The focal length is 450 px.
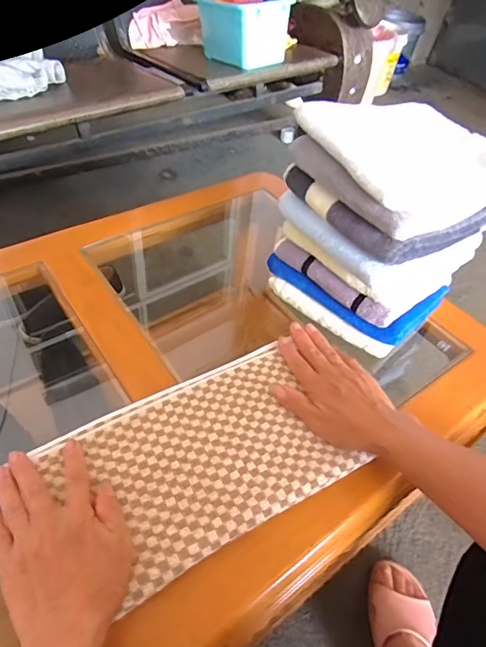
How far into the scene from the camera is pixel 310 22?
1621 mm

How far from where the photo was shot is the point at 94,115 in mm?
1056

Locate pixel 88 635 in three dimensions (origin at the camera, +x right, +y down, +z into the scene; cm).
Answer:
(-10.4, 21.1, 30.2)

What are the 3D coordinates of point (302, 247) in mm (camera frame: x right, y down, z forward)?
(75, -95, 560)

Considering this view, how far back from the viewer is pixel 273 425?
1.530 feet

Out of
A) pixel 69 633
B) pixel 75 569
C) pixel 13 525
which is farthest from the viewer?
pixel 13 525

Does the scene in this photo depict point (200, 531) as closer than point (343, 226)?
Yes

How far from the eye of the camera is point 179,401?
0.473 metres

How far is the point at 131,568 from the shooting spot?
361 mm

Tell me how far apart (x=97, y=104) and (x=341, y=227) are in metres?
0.857

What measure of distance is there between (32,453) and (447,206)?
522 millimetres

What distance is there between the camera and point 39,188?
1412 millimetres

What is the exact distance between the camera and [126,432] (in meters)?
0.444

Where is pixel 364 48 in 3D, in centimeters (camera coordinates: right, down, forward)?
(40.2, -90.7, 146.8)

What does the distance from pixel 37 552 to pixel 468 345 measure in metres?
0.542

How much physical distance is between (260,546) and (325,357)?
8.22 inches

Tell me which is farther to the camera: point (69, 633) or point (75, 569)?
point (75, 569)

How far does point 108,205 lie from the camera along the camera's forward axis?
1.545m

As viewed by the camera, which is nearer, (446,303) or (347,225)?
(347,225)

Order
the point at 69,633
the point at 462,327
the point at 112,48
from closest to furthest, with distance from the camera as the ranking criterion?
1. the point at 69,633
2. the point at 462,327
3. the point at 112,48

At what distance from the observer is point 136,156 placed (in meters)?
1.326

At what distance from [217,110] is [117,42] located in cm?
44.7

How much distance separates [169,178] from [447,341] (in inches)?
48.47
